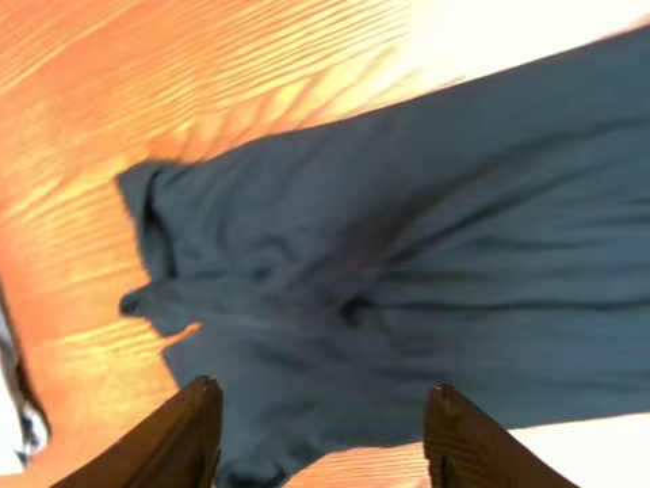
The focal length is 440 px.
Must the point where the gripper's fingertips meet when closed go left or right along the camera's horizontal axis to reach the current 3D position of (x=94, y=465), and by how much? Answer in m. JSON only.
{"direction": "left", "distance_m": 0.030}

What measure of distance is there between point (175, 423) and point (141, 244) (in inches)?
10.35

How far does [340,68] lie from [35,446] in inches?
15.72

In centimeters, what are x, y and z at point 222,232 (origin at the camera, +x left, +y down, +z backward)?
(7.3, -0.8, -31.3)

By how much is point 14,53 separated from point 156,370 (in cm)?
27.1

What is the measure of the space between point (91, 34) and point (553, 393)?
15.68 inches

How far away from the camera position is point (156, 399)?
0.355 meters

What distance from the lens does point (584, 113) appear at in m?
0.240

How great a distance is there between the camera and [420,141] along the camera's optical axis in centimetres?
26.5

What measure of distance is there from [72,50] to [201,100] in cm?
11.3

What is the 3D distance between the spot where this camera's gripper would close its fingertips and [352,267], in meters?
0.197

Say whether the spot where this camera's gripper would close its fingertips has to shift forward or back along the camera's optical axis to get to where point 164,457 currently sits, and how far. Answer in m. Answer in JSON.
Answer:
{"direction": "back", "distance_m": 0.031}

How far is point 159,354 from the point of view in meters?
0.346

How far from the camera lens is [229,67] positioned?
0.961 feet

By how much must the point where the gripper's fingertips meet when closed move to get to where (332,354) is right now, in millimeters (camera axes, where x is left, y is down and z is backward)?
(-6, 43, -210)

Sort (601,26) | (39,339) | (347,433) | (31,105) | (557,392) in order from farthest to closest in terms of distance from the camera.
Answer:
(39,339), (31,105), (347,433), (557,392), (601,26)

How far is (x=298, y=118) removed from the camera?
28.6 cm

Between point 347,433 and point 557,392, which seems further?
point 347,433

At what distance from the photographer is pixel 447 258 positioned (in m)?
0.272

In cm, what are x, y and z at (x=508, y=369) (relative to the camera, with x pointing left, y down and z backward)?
(-11.5, 7.9, -27.4)

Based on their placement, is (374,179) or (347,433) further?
(347,433)

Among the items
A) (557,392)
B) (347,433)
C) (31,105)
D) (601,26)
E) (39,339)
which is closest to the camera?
(601,26)

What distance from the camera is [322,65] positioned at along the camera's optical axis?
0.907 ft

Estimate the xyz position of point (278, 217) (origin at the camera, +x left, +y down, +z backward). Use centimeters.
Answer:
(3.2, -1.8, -30.0)

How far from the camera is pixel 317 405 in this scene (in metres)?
0.315

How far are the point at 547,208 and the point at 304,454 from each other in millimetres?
239

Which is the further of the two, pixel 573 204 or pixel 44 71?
pixel 44 71
